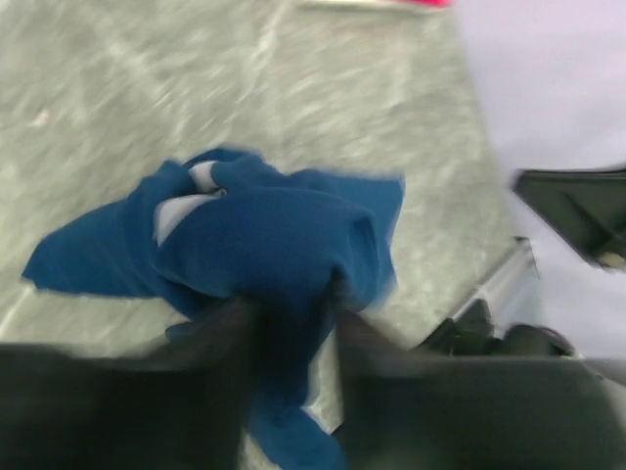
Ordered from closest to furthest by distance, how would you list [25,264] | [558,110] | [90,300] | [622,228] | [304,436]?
1. [304,436]
2. [622,228]
3. [25,264]
4. [90,300]
5. [558,110]

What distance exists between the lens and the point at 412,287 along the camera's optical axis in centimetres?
53.5

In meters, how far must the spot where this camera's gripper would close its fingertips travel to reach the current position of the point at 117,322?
0.239

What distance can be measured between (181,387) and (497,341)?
0.558m

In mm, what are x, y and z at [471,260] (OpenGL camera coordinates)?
(261, -38, -621)

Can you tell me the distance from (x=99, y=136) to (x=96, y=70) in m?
0.055

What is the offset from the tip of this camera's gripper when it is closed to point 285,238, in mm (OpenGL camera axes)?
(-3, 17, 15)

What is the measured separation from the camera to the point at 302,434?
5.59 inches

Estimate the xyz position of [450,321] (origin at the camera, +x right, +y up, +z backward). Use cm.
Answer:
(21.0, -12.7, -57.8)

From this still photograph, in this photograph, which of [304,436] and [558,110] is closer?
[304,436]

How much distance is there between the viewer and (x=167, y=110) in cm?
34.9

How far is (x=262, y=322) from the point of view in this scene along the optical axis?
0.130m

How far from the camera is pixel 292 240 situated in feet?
0.439

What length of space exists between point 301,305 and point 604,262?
255mm

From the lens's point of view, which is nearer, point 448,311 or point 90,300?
point 90,300

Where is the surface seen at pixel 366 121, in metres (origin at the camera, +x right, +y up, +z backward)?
(0.071, 0.149, -0.493)

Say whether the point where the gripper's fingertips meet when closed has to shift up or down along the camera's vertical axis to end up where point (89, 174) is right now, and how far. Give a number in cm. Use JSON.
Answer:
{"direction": "up", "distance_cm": 6.9}

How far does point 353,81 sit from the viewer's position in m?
0.483

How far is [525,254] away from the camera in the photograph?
2.367 ft

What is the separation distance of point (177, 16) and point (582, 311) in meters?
0.812

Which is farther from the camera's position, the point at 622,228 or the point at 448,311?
the point at 448,311

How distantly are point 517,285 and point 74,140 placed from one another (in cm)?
71.6

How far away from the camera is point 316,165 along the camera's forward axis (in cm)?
44.5

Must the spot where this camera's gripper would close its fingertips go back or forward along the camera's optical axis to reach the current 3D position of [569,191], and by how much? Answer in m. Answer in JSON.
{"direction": "forward", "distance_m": 0.122}

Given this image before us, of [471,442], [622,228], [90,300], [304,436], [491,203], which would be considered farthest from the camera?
[491,203]

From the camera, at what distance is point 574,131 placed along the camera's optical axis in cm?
58.7

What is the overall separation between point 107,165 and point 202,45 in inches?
5.96
